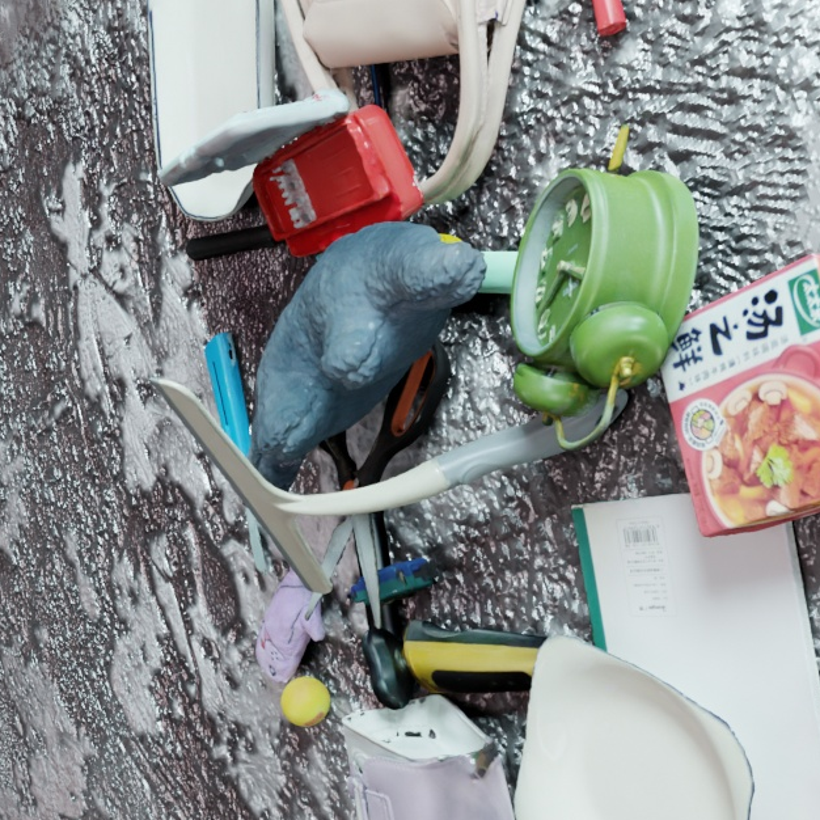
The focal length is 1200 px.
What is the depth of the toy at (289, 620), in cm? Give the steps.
Edges: (318, 592), (271, 680)
Actual span across the view ~ 8.2 cm
Span in pixels = sqrt((318 - 271)**2 + (680 - 592)**2) = 100 px
Depth = focal length * actual span / span in pixels = 1200 * 8.2 / 100 = 98.4 cm
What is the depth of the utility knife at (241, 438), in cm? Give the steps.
Edges: (215, 334), (268, 574)
Actual span across the view ~ 21.1 cm
Span in pixels = sqrt((268 - 215)**2 + (574 - 334)**2) = 246 px
Depth = focal length * actual span / span in pixels = 1200 * 21.1 / 246 = 102.9 cm
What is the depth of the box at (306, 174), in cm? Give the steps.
Edges: (187, 253), (406, 152)
Actual span across the view ~ 16.1 cm
Span in pixels = sqrt((406 - 187)**2 + (253 - 152)**2) = 241 px
Depth = focal length * actual span / span in pixels = 1200 * 16.1 / 241 = 80.2 cm
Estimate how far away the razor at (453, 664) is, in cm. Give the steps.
Edges: (367, 664), (543, 641)
Actual span across the view ~ 12.0 cm
Span in pixels = sqrt((543 - 367)**2 + (664 - 641)**2) = 177 px
Depth = focal length * actual span / span in pixels = 1200 * 12.0 / 177 = 81.4 cm
